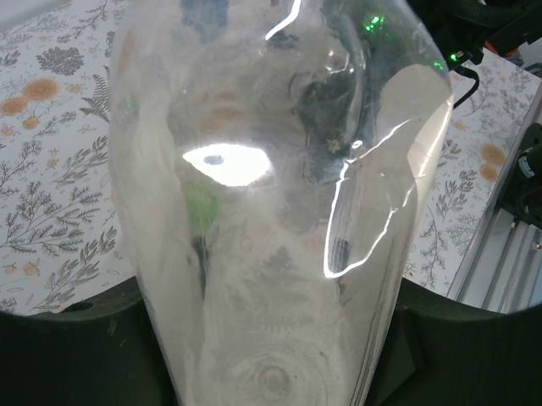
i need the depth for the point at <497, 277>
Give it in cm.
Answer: 41.3 cm
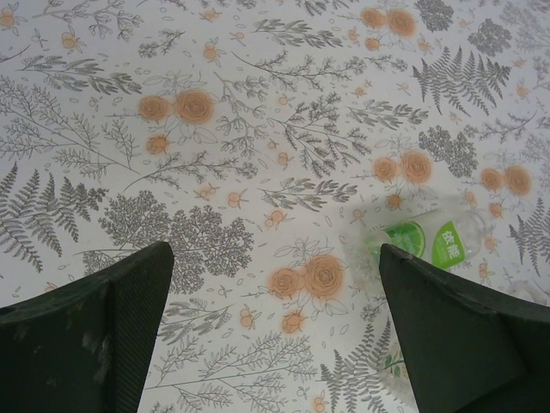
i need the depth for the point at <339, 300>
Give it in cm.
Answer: 34.6 cm
